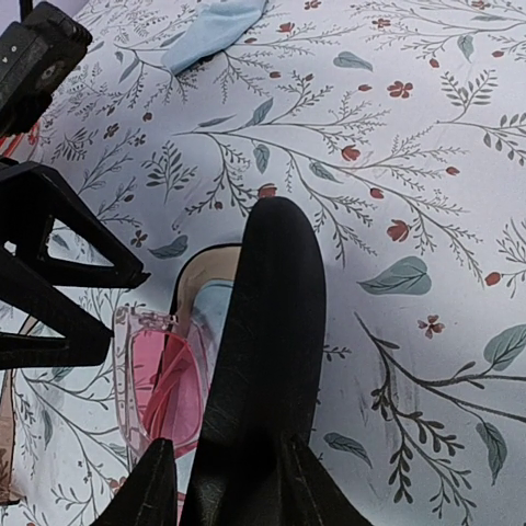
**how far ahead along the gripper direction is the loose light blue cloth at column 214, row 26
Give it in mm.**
The loose light blue cloth at column 214, row 26 is 298 mm ahead.

